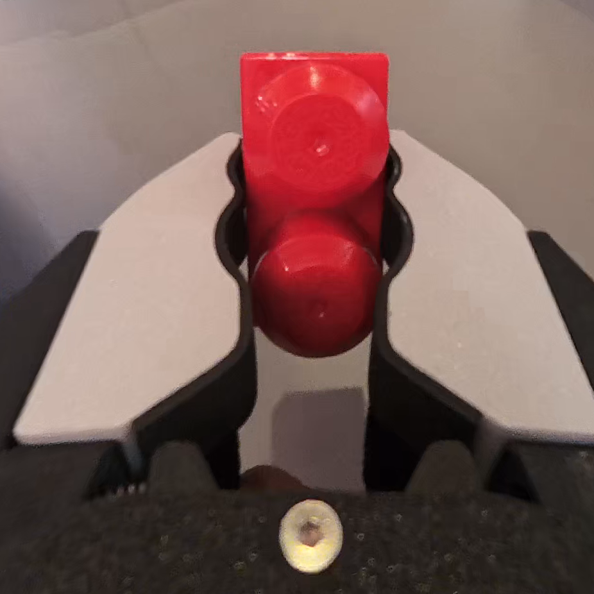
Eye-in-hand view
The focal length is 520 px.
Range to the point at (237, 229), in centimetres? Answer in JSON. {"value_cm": 10}
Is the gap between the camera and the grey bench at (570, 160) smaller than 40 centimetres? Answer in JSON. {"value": true}
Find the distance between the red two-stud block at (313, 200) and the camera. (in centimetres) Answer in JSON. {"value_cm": 10}
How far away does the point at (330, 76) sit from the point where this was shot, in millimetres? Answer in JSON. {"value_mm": 88}
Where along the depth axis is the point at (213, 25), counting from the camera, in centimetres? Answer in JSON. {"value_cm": 36}
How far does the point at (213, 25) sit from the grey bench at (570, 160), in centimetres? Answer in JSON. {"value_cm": 27}
